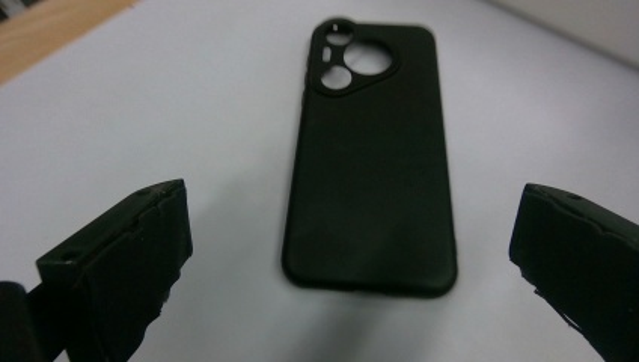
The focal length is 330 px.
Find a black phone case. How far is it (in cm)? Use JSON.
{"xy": [369, 237], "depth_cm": 13.8}
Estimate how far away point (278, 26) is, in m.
0.20
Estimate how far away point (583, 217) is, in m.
0.07
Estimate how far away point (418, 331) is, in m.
0.13
